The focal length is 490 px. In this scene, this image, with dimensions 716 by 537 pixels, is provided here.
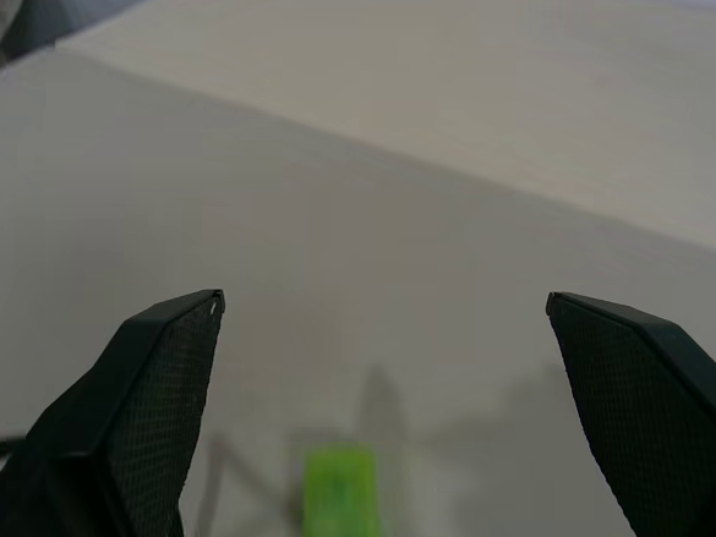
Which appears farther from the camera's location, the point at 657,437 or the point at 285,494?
the point at 285,494

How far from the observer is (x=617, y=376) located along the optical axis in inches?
3.08

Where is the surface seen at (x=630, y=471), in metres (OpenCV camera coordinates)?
(0.043, 0.032, 0.075)

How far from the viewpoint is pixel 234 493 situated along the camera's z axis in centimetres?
15.7

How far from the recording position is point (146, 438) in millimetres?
66

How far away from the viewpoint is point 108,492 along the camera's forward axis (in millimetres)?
58

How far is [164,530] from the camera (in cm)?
7.3

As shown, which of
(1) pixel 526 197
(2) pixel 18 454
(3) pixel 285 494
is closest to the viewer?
(2) pixel 18 454

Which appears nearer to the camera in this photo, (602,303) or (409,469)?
(602,303)

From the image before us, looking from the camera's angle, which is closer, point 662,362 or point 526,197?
point 662,362

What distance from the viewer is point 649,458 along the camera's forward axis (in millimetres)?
71

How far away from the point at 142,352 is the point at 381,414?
0.124 metres

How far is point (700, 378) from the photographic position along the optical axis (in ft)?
0.211

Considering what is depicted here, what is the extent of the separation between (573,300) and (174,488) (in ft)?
0.260

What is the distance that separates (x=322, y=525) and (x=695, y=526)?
0.113m

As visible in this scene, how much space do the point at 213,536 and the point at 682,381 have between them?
0.140 meters

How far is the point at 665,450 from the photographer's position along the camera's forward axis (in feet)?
0.221

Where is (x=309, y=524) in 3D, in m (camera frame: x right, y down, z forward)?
(-0.015, 0.081, 0.151)

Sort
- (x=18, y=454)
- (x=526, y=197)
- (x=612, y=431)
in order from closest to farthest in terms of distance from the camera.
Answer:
(x=18, y=454) < (x=612, y=431) < (x=526, y=197)

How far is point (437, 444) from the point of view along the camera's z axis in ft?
0.560

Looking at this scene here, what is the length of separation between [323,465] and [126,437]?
11.2 cm

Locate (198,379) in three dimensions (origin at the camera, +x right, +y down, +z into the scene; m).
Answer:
(-0.030, 0.021, 0.089)

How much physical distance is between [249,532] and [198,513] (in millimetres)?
18
